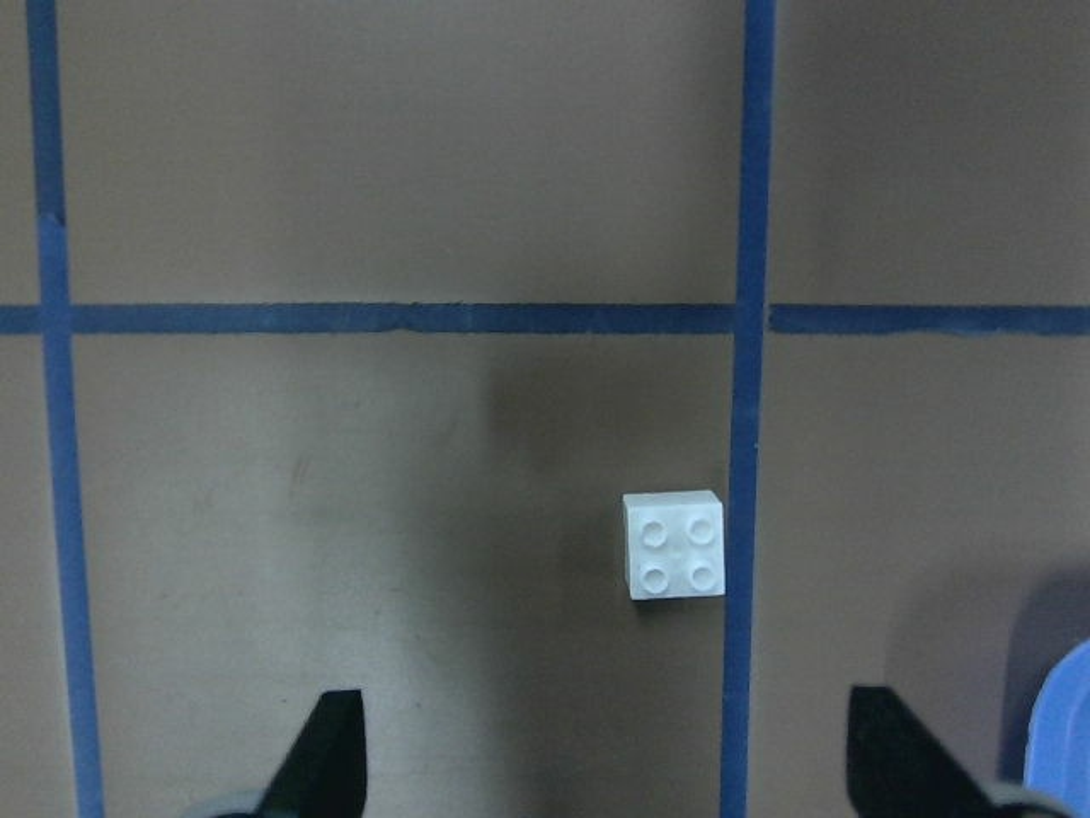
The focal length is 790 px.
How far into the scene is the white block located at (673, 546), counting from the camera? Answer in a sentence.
The distance from the camera to the white block located at (673, 546) is 24cm.

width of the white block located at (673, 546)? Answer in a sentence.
To grasp the white block located at (673, 546), the gripper must open about 3cm.

